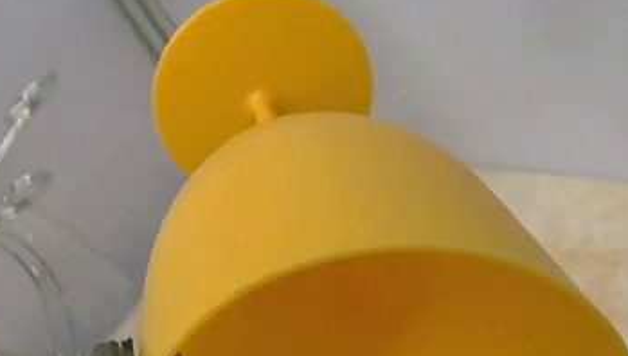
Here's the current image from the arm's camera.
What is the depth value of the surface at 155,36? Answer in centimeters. 87.7
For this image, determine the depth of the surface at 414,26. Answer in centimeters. 68.9
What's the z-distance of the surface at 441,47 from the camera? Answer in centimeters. 69.0
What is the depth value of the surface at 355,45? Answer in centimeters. 26.4
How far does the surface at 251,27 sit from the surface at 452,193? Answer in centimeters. 14.1
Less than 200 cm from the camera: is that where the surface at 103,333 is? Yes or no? yes
